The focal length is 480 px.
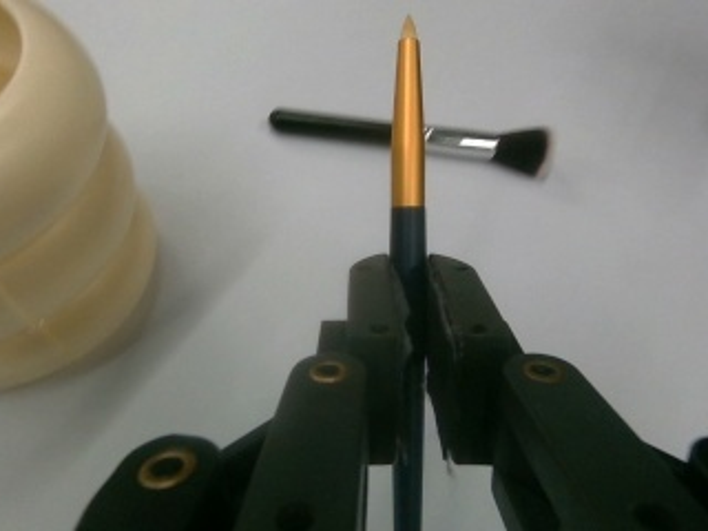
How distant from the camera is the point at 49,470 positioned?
6.35 inches

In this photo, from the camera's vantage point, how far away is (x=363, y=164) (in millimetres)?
247

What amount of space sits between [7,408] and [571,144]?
295 millimetres

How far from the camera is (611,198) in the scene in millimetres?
258

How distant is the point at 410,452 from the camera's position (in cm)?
9.2

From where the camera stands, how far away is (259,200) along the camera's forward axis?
228 millimetres

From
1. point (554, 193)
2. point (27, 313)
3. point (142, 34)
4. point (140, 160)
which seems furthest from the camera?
point (142, 34)

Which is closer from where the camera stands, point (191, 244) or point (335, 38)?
point (191, 244)

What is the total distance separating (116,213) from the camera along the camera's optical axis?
0.509ft

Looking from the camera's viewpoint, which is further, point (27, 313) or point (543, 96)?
point (543, 96)

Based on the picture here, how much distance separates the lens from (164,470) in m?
0.058

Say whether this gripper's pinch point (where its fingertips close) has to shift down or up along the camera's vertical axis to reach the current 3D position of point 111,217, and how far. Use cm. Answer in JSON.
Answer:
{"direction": "up", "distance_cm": 2.3}

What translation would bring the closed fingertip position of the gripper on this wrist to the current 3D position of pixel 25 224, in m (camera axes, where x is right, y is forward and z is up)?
(-0.094, 0.007, 0.018)

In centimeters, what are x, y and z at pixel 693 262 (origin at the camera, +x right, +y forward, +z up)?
(17.5, 24.2, 0.2)

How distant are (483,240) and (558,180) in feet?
0.214

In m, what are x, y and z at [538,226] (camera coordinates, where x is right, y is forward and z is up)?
(0.094, 0.241, 0.020)

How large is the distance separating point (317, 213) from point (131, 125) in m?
0.106

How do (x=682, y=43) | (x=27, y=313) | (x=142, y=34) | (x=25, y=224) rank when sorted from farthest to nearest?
(x=682, y=43), (x=142, y=34), (x=27, y=313), (x=25, y=224)

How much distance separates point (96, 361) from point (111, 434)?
0.029 metres

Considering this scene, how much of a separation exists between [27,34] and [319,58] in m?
0.185

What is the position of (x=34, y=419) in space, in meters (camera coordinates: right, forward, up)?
(-0.112, 0.168, -0.054)

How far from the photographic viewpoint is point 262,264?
21.0 cm

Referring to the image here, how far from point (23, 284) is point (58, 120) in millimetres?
47

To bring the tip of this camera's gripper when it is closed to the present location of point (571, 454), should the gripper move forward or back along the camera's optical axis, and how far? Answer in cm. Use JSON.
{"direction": "back", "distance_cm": 6.2}

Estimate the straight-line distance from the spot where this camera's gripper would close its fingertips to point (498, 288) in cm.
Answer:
11.9

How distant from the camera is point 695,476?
0.179ft

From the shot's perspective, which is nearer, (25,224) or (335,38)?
(25,224)
